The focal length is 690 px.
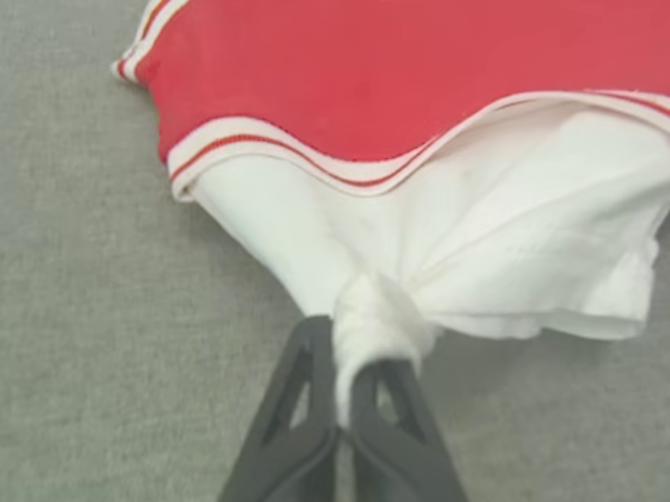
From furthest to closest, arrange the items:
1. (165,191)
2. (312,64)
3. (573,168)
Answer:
1. (312,64)
2. (165,191)
3. (573,168)

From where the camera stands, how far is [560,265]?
0.165m

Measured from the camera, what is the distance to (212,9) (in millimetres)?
283

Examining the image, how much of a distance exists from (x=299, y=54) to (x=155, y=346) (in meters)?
0.134

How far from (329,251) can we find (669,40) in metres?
0.184

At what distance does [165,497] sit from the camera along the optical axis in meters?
0.152

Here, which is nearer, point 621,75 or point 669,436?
point 669,436

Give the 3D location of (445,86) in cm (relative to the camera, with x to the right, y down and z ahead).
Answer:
(3.9, -5.8, 24.6)

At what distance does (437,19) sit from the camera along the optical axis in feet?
0.936

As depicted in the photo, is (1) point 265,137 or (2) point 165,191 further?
(2) point 165,191

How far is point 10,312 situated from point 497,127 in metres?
0.144

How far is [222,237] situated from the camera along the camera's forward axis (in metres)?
0.204

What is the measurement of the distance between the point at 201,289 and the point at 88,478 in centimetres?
5.7

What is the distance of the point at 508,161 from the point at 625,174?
0.103 ft

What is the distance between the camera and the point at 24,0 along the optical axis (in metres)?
0.307

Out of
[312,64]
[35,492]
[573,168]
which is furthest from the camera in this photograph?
[312,64]

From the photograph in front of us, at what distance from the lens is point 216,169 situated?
0.182 metres

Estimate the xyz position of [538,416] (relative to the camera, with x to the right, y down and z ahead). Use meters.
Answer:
(0.050, 0.041, 0.167)

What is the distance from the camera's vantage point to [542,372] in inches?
6.87

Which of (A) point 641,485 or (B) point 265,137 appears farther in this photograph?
(B) point 265,137

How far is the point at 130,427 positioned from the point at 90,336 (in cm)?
3.0

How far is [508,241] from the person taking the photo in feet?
0.531

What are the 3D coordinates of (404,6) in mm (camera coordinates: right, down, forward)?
(29, -102, 293)
